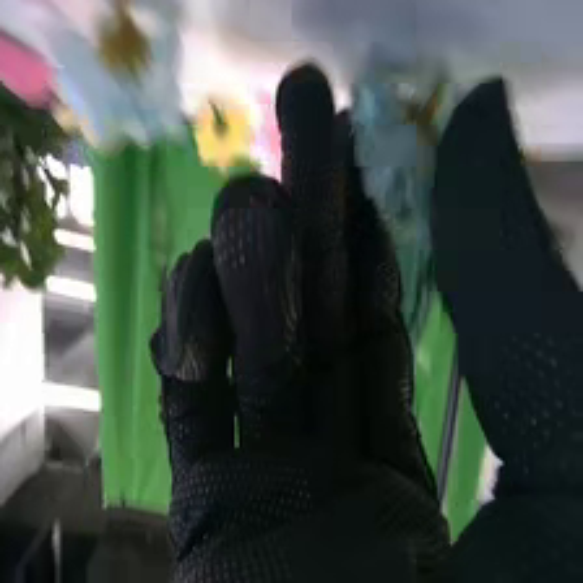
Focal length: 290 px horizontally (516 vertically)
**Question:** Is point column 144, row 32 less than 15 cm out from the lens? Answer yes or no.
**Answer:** Yes.

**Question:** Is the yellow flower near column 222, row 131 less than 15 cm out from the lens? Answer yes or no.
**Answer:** No.

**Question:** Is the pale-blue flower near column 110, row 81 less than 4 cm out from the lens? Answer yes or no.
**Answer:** No.

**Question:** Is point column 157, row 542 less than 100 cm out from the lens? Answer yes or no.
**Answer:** No.

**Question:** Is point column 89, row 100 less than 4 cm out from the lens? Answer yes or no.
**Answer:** No.

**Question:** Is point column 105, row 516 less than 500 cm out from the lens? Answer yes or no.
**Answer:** Yes.

